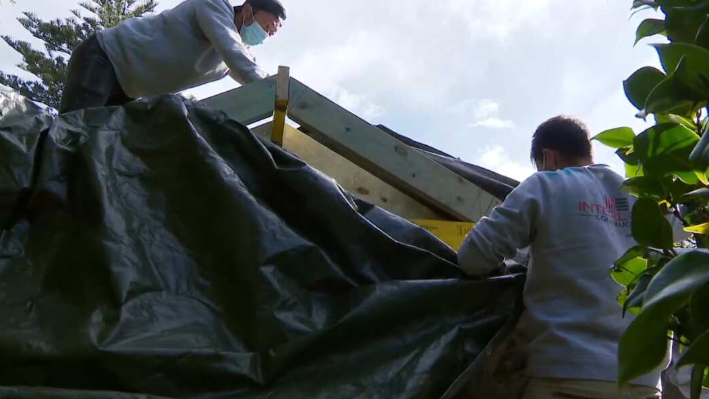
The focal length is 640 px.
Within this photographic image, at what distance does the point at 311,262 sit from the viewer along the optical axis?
1.70 m

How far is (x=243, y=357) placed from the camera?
4.84ft

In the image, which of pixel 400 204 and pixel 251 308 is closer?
pixel 251 308

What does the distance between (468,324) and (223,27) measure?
1.89m

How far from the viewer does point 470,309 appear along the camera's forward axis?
1.71 m

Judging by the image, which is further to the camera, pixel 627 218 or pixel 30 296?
pixel 627 218

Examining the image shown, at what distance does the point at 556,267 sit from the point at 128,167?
123 centimetres

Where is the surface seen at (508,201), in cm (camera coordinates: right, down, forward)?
(45, 1, 187)

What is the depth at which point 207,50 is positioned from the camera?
3.08 meters

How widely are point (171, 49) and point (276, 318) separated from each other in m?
1.87

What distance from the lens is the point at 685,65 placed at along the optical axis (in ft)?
1.62

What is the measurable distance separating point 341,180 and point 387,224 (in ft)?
3.24

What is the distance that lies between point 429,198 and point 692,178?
2030 millimetres

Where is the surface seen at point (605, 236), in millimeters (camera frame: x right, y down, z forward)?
(728, 108, 1828)

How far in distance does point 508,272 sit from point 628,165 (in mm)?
1219

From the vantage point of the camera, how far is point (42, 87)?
1786 cm

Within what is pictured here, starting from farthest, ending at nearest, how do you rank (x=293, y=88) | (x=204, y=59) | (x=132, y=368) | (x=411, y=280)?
(x=204, y=59) > (x=293, y=88) > (x=411, y=280) > (x=132, y=368)

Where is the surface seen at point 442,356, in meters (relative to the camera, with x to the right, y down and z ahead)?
(0.22, 0.39, 1.58)

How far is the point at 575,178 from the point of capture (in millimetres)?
1920

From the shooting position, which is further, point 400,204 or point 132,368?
point 400,204

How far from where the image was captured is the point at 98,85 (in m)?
2.86

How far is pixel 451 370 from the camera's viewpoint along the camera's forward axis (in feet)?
5.15

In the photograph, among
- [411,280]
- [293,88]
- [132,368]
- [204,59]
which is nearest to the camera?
[132,368]
